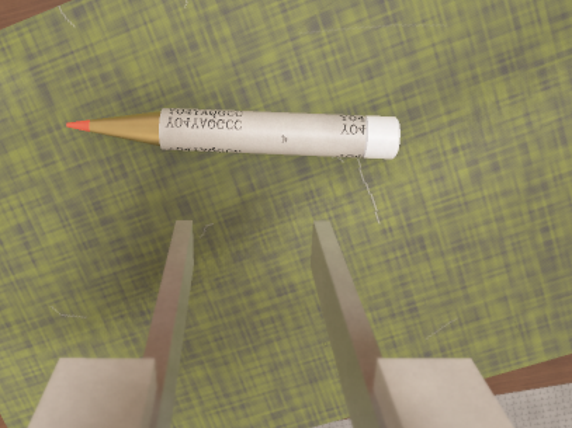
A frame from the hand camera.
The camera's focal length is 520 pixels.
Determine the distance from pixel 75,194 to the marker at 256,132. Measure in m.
0.093 m
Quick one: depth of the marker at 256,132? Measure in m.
0.215 m
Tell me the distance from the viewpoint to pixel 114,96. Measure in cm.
22.6 cm
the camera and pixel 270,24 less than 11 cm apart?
no
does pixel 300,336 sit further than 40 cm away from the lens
no
